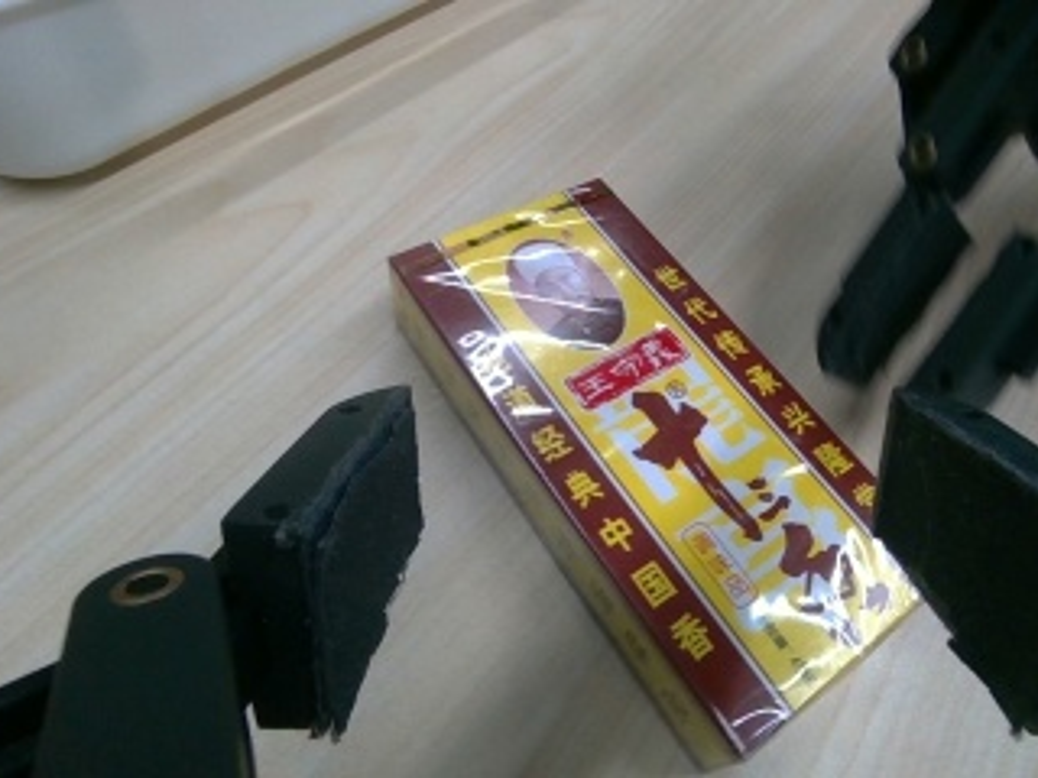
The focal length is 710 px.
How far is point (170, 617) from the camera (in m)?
0.06
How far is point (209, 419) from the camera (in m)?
0.15
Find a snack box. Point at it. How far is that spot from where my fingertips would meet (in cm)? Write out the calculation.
Where the fingertips would meet: pixel (647, 436), depth: about 11.4 cm
Snack box: pixel (695, 491), depth: about 13.5 cm
Ahead = object depth - fingertip depth = 13.5 - 11.4 = 2.1 cm
Right of the fingertips: about 1.1 cm
Down from the fingertips: about 1.2 cm
Distance = sqrt(ahead^2 + right^2 + down^2) = sqrt(2.1^2 + 1.1^2 + 1.2^2) = 2.7 cm
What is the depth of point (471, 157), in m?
0.21
